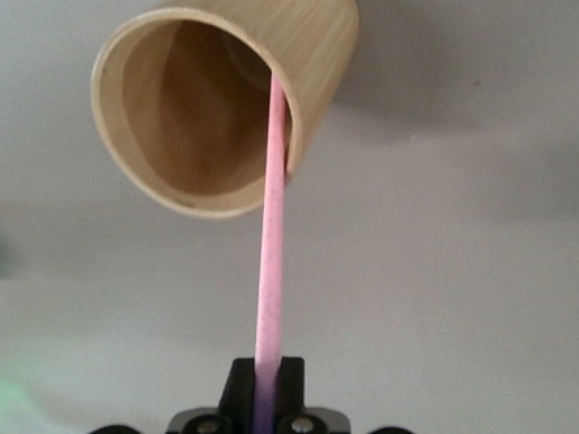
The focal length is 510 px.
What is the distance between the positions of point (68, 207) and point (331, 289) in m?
0.235

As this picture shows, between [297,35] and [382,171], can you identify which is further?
[382,171]

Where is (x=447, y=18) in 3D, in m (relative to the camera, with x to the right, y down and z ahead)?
(0.080, -0.100, 0.250)

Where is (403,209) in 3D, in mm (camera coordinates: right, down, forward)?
(73, -5, 321)

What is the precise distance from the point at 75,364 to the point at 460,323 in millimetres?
439

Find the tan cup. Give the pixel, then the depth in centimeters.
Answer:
[301,18], 19.9 centimeters

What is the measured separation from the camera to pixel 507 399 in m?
0.379

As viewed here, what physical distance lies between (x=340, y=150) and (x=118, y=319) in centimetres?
30.8

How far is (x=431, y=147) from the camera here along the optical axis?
29.1 cm

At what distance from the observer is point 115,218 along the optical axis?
42.2 cm

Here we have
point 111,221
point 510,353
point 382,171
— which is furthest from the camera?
point 111,221

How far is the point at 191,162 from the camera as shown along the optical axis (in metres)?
0.221

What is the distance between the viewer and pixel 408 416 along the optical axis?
16.92 inches

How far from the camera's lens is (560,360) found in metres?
0.342

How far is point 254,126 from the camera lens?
26.1 centimetres

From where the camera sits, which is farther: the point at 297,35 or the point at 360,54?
the point at 360,54

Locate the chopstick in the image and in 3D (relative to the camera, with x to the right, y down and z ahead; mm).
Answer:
(271, 242), at (-6, 8, 169)

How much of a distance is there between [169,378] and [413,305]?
0.947ft

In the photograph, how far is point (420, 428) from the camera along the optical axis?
43.2 centimetres
